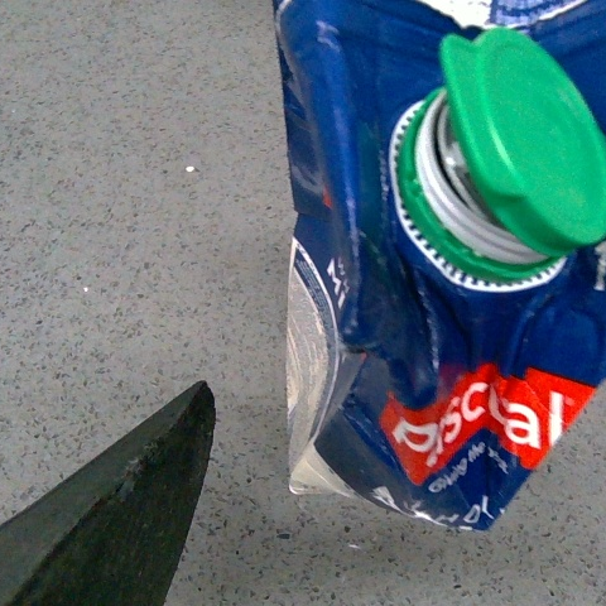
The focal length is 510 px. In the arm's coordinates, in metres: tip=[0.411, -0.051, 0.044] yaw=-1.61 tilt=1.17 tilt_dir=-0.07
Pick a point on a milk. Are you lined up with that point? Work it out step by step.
Milk: pixel (475, 379)
Spot straight below the gripper: (425, 402)
Error right in the image ≈ 0.006 m
Error up in the image ≈ -0.002 m
Image right, in the arm's axes = (cos(yaw), sin(yaw)) = (cos(-1.61), sin(-1.61)) = (-0.039, -0.999)
Image up, in the arm's axes = (-sin(yaw), cos(yaw)) = (0.999, -0.039)
Move = error right × image right + error up × image up = 0.006 × (-0.039, -0.999) + (-0.002) × (0.999, -0.039) = (-0.002, -0.006) m
Goal = tip + move = (0.411, -0.051) + (-0.002, -0.006) = (0.409, -0.057) m
Distance to move = √((-0.002)² + (-0.006)²) = 0.006 m
Lined up (within 0.02 m)? 0.006 < 0.02, so yes
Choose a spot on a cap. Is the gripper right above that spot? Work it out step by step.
Cap: pixel (525, 139)
Spot straight below the gripper: (425, 402)
Error right in the image ≈ 0.002 m
Error up in the image ≈ 0.006 m
Image right, in the arm's axes = (cos(yaw), sin(yaw)) = (cos(-1.61), sin(-1.61)) = (-0.039, -0.999)
Image up, in the arm's axes = (-sin(yaw), cos(yaw)) = (0.999, -0.039)
Move = error right × image right + error up × image up = 0.002 × (-0.039, -0.999) + 0.006 × (0.999, -0.039) = (0.006, -0.002) m
Goal = tip + move = (0.411, -0.051) + (0.006, -0.002) = (0.417, -0.053) m
Distance to move = √(0.006² + (-0.002)²) = 0.006 m
Lined up (within 0.02 m)? 0.006 < 0.02, so yes
